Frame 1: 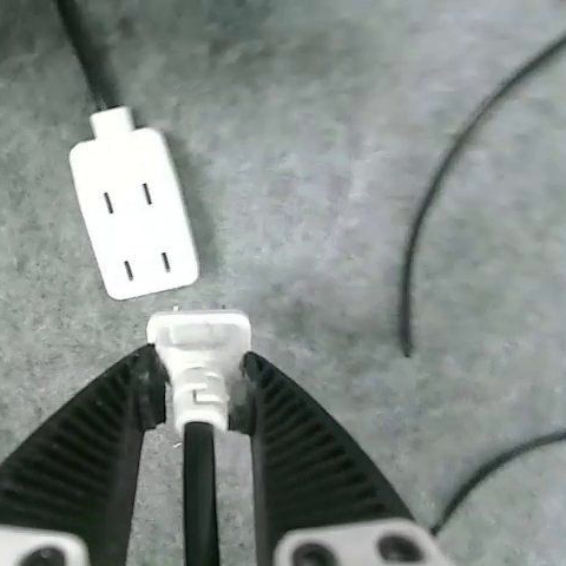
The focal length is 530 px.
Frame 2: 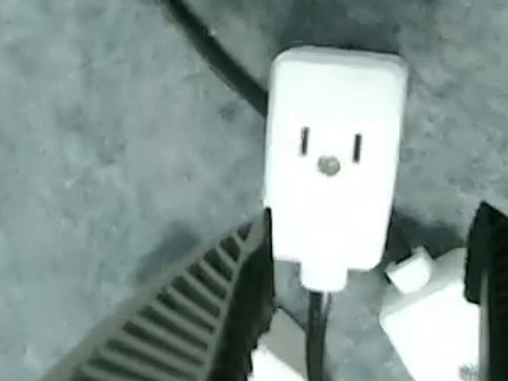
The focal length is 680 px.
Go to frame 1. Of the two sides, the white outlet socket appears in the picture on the left.
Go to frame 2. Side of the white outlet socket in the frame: right.
